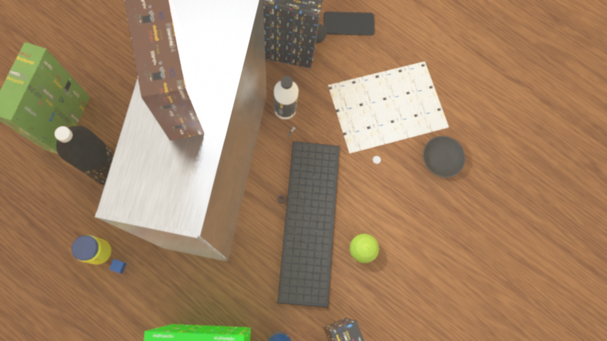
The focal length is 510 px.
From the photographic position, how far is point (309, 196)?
4.498 feet

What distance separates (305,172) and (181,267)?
1.343 feet

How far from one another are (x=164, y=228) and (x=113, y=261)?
55.1cm

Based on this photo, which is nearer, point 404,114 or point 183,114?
point 183,114

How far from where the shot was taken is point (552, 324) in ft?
4.40

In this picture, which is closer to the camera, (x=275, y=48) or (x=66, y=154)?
(x=66, y=154)

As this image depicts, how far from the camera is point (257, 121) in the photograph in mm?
1352

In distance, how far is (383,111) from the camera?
57.47 inches

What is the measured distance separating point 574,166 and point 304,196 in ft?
2.53

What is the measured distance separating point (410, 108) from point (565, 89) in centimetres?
47.1

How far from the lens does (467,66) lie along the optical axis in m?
1.51

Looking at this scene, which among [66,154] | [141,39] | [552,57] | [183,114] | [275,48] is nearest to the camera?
[141,39]

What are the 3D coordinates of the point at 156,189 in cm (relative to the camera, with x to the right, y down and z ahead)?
(-23.9, 3.0, 83.8)

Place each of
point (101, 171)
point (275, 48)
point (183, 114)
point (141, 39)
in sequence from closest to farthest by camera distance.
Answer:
point (141, 39) < point (183, 114) < point (101, 171) < point (275, 48)

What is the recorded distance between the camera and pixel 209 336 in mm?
1013

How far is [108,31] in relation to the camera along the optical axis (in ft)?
4.83

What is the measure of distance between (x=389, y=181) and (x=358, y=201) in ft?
0.34

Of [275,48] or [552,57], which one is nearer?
[275,48]

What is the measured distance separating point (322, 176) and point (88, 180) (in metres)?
0.62

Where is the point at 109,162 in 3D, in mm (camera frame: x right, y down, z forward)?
(-474, -21, 1252)

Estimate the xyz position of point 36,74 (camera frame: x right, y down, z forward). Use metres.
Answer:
(-0.595, -0.215, 1.144)

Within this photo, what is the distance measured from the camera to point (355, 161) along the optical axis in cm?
142.0

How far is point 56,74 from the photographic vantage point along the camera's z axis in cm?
122.3
